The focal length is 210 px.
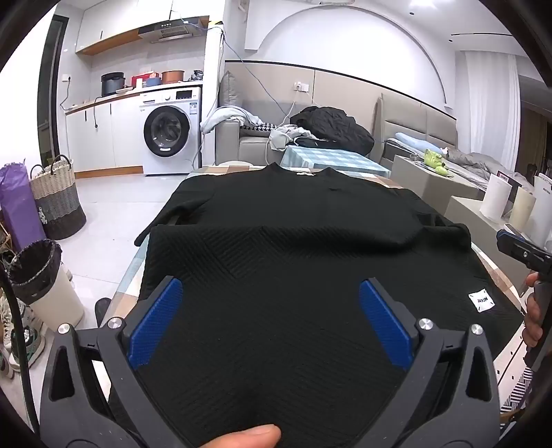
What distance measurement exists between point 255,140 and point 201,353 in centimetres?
199.2

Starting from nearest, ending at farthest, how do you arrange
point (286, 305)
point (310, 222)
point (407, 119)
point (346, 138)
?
point (286, 305), point (310, 222), point (346, 138), point (407, 119)

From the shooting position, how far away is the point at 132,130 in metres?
1.924

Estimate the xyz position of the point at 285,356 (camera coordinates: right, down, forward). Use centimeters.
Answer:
(1.5, 13.1, 17.1)

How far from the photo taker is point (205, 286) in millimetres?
238

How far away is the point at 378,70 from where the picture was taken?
7.979ft

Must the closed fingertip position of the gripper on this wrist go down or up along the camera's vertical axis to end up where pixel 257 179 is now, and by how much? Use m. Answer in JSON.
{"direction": "up", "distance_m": 0.136}

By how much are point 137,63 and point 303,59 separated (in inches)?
94.75

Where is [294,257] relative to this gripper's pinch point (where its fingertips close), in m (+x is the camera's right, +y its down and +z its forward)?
(0.035, 0.021, 0.169)

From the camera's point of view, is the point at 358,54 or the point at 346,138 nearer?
the point at 346,138

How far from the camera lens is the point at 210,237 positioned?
0.901 ft

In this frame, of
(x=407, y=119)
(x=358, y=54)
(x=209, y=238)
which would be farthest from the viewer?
(x=407, y=119)

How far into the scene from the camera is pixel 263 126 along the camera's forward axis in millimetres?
2086

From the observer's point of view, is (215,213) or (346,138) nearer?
(215,213)

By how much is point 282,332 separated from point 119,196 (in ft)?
6.909

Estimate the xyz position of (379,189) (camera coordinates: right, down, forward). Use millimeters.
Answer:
(329, -87, 575)

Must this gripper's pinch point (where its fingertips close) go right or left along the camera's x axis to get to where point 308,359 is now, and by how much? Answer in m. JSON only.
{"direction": "right", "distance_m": 0.037}

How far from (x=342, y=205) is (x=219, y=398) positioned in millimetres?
419

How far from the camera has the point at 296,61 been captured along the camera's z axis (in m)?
2.412

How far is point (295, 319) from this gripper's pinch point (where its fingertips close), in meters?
0.116

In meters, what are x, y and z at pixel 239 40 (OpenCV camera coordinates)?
(-0.413, -2.455, 2.160)

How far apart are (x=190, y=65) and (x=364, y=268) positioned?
10.189 ft

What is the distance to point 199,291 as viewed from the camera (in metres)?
0.232

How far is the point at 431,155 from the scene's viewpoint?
1.039 metres

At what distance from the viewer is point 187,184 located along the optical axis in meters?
0.487

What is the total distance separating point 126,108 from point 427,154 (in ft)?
9.513
